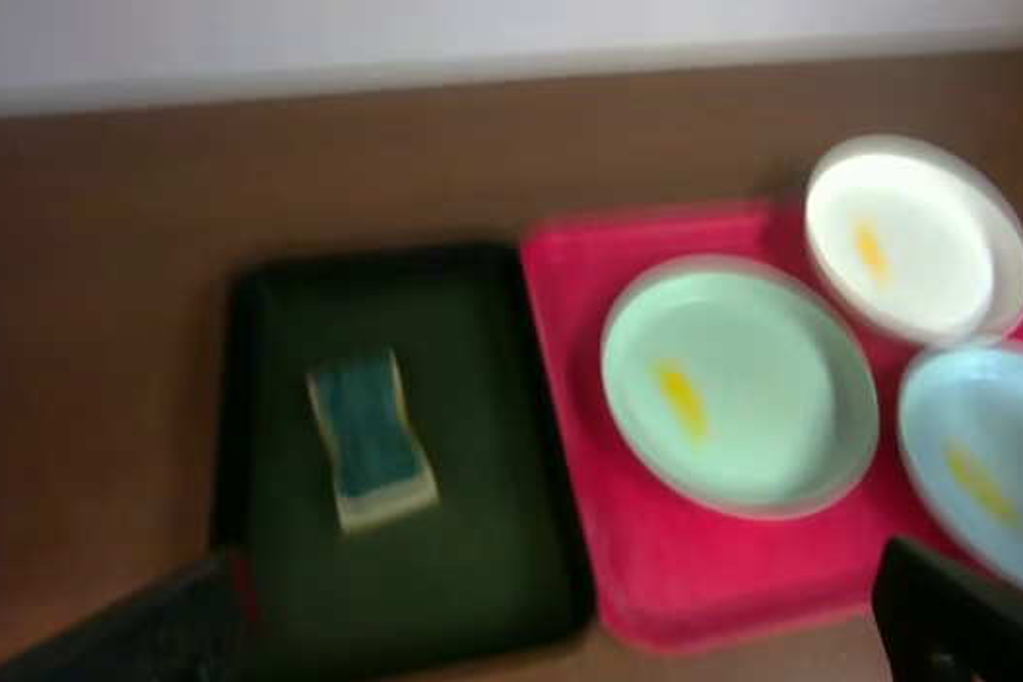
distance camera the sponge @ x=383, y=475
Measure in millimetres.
Looks like 349 mm.
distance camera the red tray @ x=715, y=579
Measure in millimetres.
Looks like 366 mm.
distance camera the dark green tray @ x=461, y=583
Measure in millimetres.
Looks like 348 mm.
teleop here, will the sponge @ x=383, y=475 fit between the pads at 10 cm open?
Yes
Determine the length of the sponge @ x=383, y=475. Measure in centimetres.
Somewhere around 9.9 cm.
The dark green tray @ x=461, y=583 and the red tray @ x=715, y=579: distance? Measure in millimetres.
~146 mm
